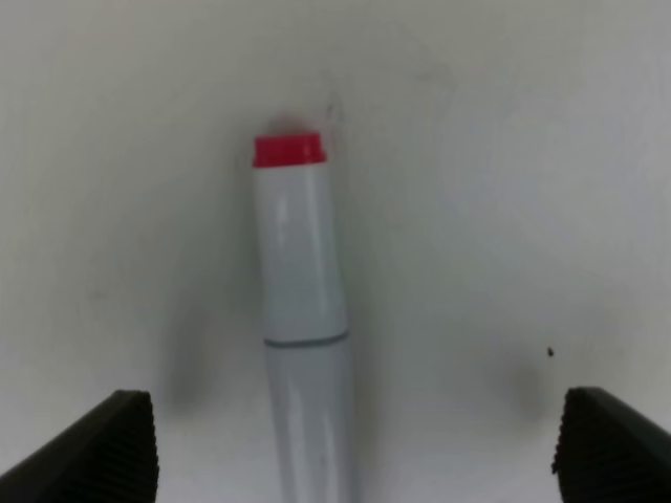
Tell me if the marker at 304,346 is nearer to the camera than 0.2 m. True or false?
True
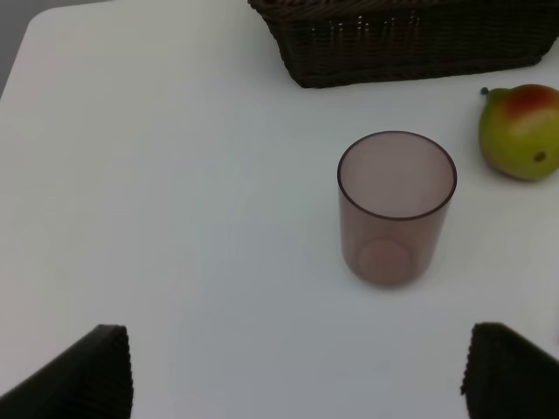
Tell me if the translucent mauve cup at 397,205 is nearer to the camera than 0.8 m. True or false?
True
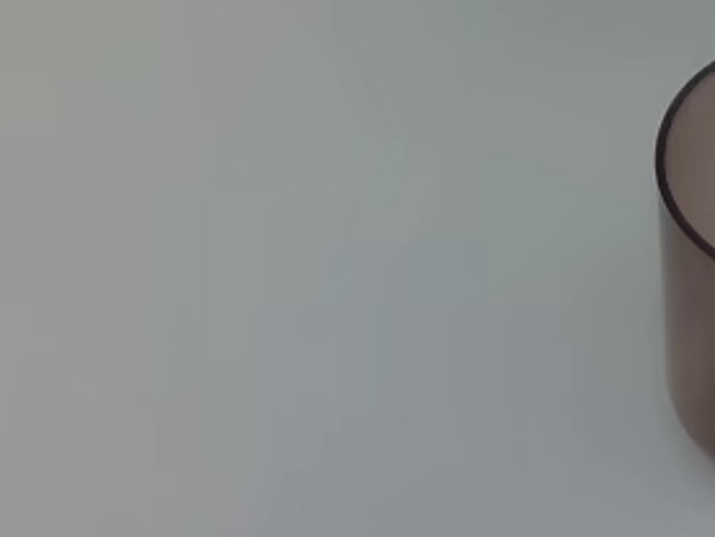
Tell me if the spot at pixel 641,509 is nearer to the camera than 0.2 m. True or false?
False
